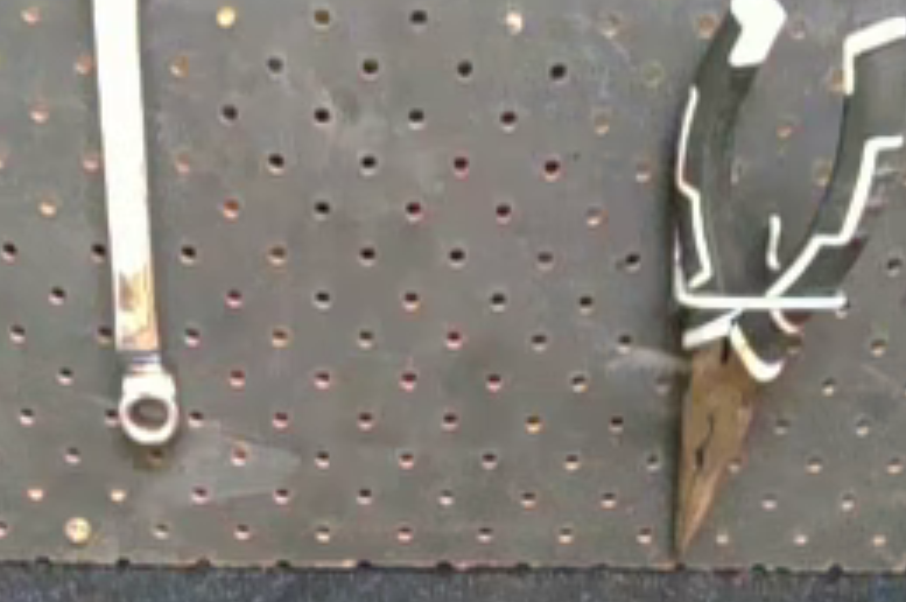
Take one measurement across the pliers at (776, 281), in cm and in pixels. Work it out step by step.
Actual size ≈ 5.2 cm
Opposite edges: (674, 243), (841, 305)
Size in the image = sqrt((841 - 674)^2 + (305 - 243)^2) = 178 px
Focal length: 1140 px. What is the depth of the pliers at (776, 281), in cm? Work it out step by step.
Depth = focal length * actual size / size in the image = 1140 * 5.2 / 178 = 33.3 cm
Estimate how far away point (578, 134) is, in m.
0.319
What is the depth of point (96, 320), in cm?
34.0
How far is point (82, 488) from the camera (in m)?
0.363
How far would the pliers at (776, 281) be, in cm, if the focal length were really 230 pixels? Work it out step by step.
Depth = focal length * actual size / size in the image = 230 * 5.2 / 178 = 6.7 cm
